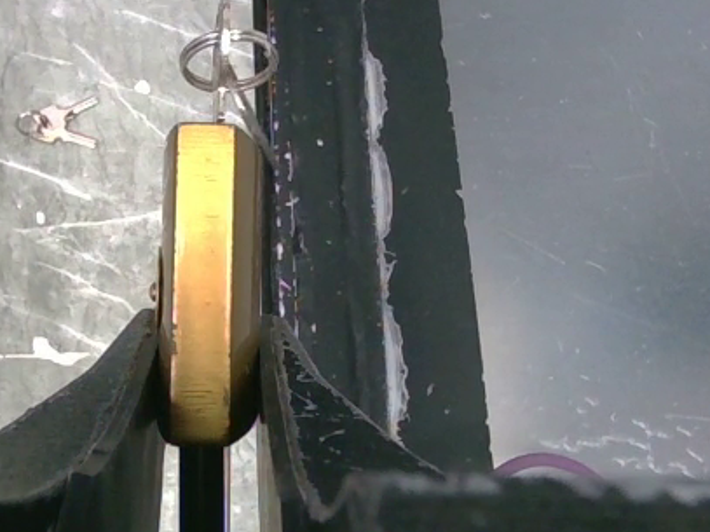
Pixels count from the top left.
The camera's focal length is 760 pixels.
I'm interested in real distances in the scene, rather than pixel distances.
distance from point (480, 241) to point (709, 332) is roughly 15 cm
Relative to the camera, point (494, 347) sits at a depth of 46 cm.
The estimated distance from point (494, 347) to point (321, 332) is 10 cm.
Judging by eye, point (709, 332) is 48 cm from the camera.
